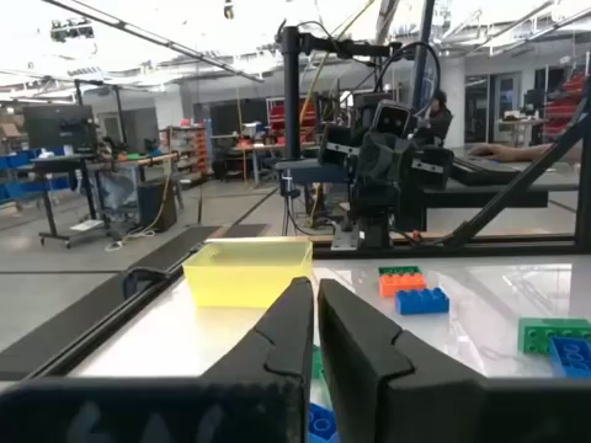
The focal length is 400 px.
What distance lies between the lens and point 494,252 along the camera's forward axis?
2.040 ft

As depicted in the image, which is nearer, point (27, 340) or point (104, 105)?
point (27, 340)

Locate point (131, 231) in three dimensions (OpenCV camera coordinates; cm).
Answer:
(-149.7, 9.6, 356.2)

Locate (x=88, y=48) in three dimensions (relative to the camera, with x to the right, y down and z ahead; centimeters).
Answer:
(-226.2, -188.4, 423.4)

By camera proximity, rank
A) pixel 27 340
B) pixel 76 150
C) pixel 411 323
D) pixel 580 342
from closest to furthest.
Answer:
pixel 580 342 → pixel 411 323 → pixel 27 340 → pixel 76 150

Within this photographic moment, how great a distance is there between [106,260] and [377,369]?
325.2 cm

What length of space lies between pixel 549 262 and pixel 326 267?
0.32 m

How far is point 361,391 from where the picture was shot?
2.62 inches

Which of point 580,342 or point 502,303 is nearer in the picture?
point 580,342

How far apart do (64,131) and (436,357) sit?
414.0 cm

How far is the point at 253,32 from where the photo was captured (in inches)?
168.69

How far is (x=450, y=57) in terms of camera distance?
12.878 ft

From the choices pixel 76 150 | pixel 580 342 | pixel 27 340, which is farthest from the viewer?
pixel 76 150

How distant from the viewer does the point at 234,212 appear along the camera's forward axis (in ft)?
12.29

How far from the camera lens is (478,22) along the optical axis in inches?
149.91

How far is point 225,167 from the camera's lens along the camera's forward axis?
463.2cm

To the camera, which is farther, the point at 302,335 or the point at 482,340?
the point at 482,340

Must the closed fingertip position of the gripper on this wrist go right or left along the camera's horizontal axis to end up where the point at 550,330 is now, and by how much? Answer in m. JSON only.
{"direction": "right", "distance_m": 0.229}

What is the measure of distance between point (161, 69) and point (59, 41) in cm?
107.2

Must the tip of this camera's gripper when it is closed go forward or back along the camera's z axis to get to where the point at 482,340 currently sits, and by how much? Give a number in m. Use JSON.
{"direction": "forward", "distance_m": 0.300}

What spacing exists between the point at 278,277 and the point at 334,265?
0.371 feet

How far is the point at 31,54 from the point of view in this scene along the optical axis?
411.9 cm

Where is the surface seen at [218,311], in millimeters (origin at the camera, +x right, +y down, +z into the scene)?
(-107, 125, 545)

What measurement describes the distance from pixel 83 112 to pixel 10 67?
1.33 m

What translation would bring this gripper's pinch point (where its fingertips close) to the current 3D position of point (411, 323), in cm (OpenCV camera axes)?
(12.7, 9.6, 35.0)

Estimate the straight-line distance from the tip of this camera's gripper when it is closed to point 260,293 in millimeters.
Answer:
465

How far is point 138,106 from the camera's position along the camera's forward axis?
178.15 inches
